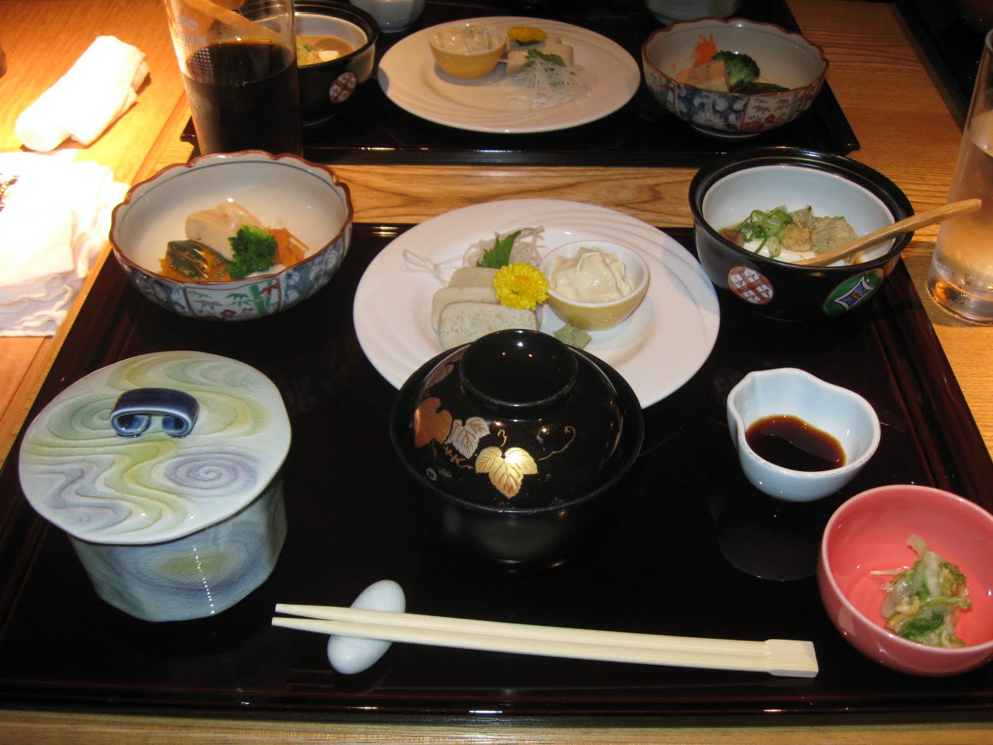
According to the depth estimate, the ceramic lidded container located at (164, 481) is 54.9 centimetres from the camera.
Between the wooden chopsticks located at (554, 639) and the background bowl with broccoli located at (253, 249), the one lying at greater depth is the background bowl with broccoli.
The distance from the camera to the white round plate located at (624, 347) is 71.0 centimetres.
